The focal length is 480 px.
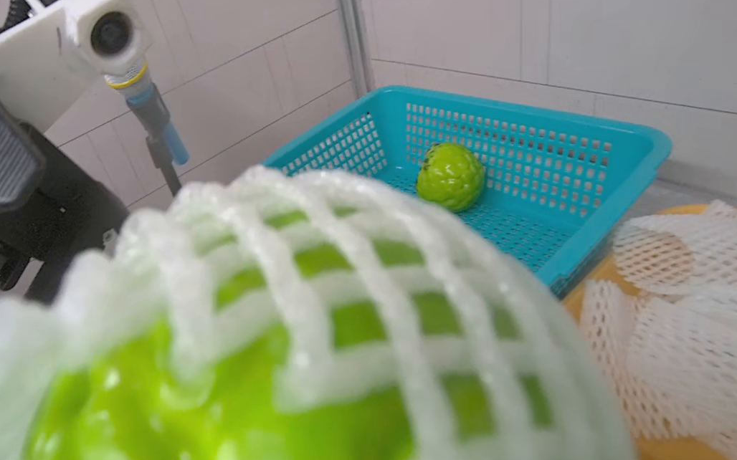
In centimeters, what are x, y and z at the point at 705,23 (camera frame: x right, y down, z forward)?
(31.3, -18.6, 51.0)

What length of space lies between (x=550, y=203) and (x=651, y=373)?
0.762ft

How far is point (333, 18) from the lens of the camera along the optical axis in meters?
0.826

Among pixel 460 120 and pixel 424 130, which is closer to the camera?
pixel 460 120

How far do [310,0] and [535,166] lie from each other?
1.522ft

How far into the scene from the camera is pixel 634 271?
0.405 meters

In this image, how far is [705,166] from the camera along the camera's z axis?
581 mm

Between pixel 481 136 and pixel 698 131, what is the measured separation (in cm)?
21.3

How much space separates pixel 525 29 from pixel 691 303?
388 mm

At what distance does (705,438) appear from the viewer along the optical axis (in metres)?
0.367

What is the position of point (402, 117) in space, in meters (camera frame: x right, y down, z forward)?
(0.040, -0.143, 0.669)

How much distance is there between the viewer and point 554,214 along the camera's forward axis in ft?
1.864

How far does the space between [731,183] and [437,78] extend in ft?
1.258

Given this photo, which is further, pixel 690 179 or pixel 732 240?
pixel 690 179

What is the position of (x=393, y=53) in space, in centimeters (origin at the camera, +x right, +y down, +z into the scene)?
(3.7, -28.2, 82.8)

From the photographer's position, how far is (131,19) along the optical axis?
204mm

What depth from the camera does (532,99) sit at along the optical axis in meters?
0.687

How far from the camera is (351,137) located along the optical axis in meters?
0.646

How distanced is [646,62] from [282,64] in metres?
0.503

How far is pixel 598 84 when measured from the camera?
2.016 ft
